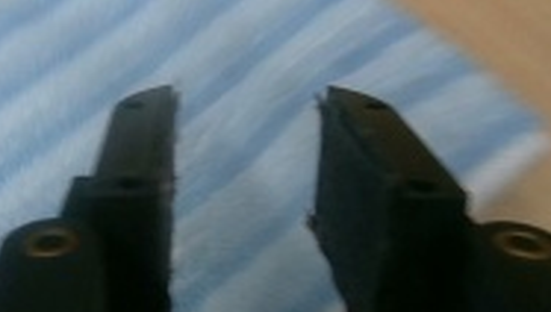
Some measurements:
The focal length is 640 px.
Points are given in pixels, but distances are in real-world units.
Between point (22,4) and point (534,286), how far is it?
Answer: About 17.9cm
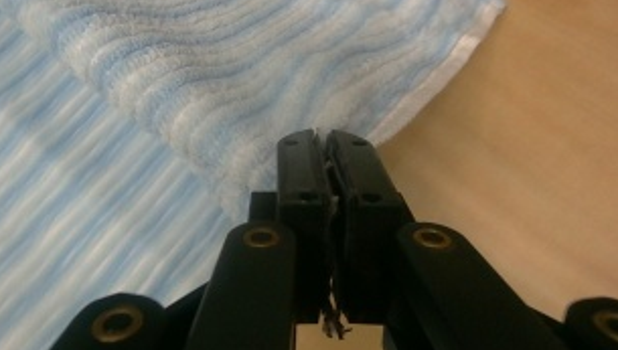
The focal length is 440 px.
Between point (610,205) and point (509,168), how far is it?
Answer: About 4.3cm
